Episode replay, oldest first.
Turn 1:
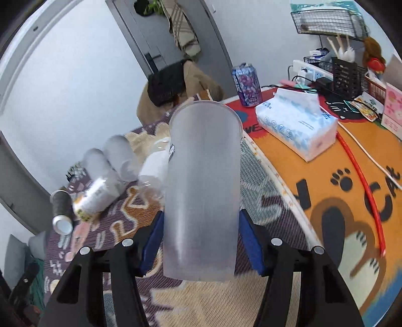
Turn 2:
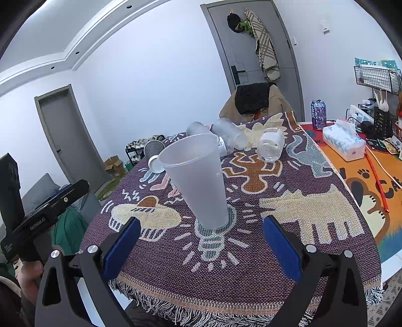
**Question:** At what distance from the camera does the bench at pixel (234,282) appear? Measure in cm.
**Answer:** 16.8 cm

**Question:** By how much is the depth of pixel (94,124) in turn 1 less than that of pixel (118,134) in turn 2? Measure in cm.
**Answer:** 81.2 cm

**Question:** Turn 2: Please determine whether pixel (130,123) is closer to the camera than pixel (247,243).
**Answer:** no

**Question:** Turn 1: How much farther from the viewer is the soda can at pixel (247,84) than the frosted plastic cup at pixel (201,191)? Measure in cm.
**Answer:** 22.1 cm

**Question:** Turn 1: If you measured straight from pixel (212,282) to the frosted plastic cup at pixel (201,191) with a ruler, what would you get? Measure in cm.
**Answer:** 11.6 cm

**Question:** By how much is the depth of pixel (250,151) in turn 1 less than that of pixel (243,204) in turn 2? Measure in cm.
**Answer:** 4.2 cm

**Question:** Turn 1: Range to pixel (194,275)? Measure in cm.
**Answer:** 8.5 cm

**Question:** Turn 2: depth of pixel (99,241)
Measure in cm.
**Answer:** 29.8 cm

